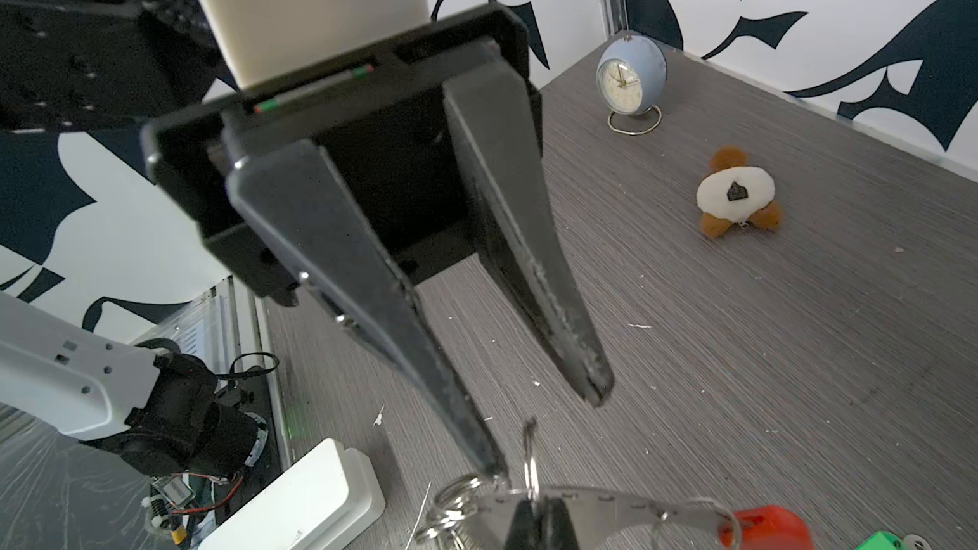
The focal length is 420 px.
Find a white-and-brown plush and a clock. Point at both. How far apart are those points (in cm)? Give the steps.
White-and-brown plush: at (735, 193), depth ≈ 43.9 cm
Clock: at (630, 63), depth ≈ 52.5 cm
Gap across the image ≈ 19.0 cm
Depth gap = 52.5 - 43.9 = 8.6 cm
Straight-line distance = sqrt(gap across the image^2 + depth gap^2) = sqrt(19.0^2 + 8.6^2) = 20.9 cm
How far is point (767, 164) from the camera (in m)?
0.493
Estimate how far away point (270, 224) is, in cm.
9.2
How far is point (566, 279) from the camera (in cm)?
10.1
